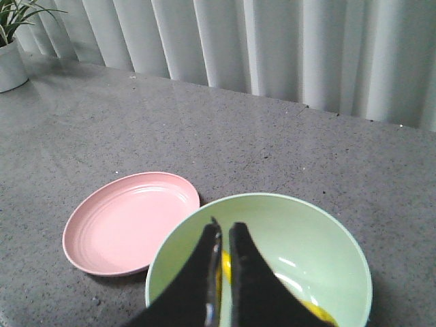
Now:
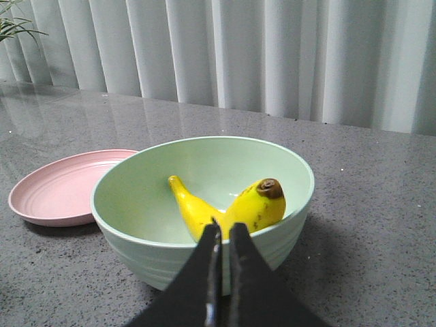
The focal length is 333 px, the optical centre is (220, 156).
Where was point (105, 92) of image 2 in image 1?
[133, 73]
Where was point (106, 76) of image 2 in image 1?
[132, 55]
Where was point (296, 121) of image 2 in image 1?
[338, 117]
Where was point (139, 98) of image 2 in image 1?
[167, 81]
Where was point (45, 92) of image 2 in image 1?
[73, 73]
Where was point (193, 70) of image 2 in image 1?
[224, 55]
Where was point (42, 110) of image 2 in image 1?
[74, 100]
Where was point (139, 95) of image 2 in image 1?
[167, 76]
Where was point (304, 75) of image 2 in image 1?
[347, 67]
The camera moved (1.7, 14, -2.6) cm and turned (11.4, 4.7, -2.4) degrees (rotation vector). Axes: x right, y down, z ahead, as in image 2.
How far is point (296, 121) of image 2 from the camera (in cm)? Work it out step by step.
Match in image 1: (338, 117)
Lens distortion: small
Corrected for the turn = (338, 117) rotated by (-11.4, -4.7, 2.4) degrees = (308, 188)
Disparity in y = 188 - 121 = 67 px
Pixels from centre = 188 - 156 = 32 px
Depth = (focal length × move down - pixels from centre × move ahead) / disparity = (333 × 14 - 32 × (-2.6)) / 67 = (4662 - (-83.2)) / 67 = 4745.2 / 67 = 70.8 cm
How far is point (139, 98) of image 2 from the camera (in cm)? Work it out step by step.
Match in image 1: (167, 81)
Lens distortion: small
Corrected for the turn = (167, 81) rotated by (-11.4, -4.7, 2.4) degrees = (142, 145)
Disparity in y = 145 - 98 = 47 px
Pixels from centre = 145 - 156 = -11 px
Depth = (focal length × move down - pixels from centre × move ahead) / disparity = (333 × 14 - (-11) × (-2.6)) / 47 = (4662 - 28.6) / 47 = 4633.4 / 47 = 98.6 cm
